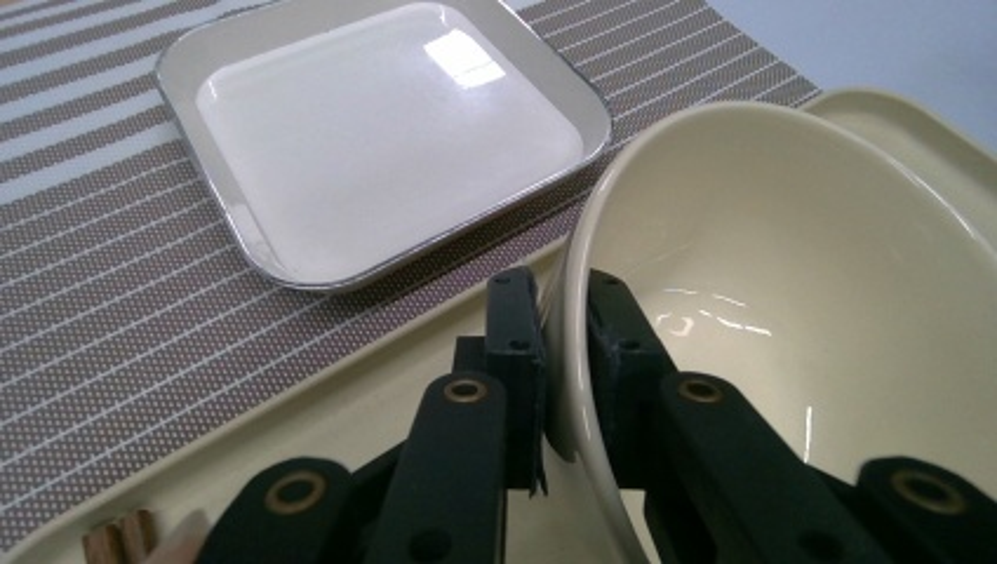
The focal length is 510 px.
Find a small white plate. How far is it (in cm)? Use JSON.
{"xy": [382, 116], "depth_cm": 22.2}
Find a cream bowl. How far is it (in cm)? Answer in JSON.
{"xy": [805, 264], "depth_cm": 15.1}
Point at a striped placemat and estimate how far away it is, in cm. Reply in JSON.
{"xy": [154, 339], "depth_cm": 16.8}
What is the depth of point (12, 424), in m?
0.15
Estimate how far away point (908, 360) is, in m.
0.13
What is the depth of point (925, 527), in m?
0.05
